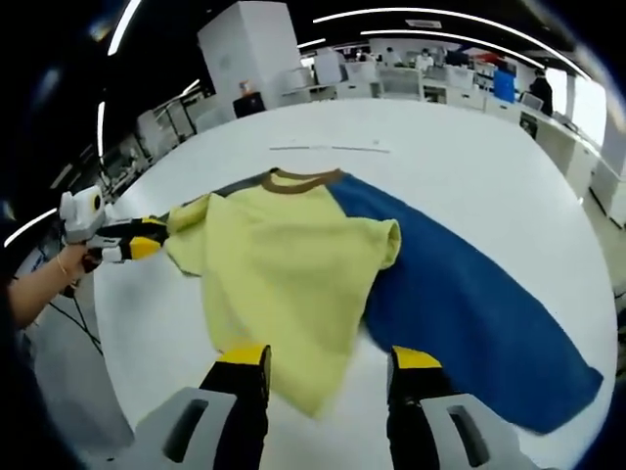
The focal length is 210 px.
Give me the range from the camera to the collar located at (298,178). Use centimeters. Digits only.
30.4
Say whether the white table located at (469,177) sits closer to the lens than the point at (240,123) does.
yes
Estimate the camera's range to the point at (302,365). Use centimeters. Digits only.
13.3
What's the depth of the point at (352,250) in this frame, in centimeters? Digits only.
16.2
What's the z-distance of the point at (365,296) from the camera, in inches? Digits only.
5.7
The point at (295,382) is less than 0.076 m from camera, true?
no
